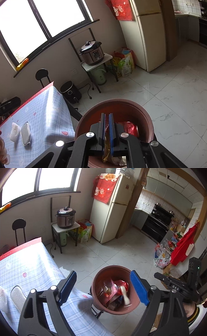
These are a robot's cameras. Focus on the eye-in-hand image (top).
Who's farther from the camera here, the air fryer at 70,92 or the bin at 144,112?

The air fryer is farther.

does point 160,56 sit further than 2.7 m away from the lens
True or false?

False.

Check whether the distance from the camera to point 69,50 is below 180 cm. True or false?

True.

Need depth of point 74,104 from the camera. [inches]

Estimated at 57.6 in.

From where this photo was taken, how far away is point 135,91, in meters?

Looks like 1.229 m.

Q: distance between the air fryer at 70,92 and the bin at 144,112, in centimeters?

Somewhere around 125.1 cm.

